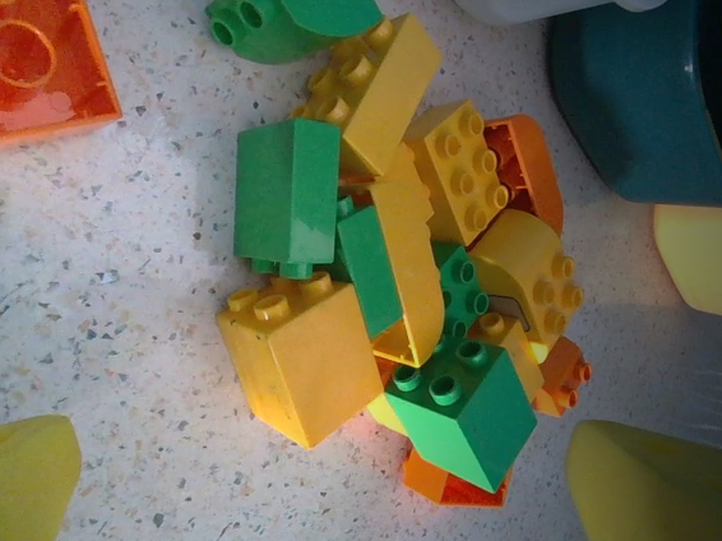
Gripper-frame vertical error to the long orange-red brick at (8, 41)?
Estimate: 0.067m up.
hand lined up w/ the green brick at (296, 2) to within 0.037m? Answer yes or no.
no
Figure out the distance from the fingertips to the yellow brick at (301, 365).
About 0.043m.
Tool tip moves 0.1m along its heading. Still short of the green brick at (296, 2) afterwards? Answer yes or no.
no
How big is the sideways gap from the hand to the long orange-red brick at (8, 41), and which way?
0.065m left, roughly.
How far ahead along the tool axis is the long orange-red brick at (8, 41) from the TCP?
0.042m more.
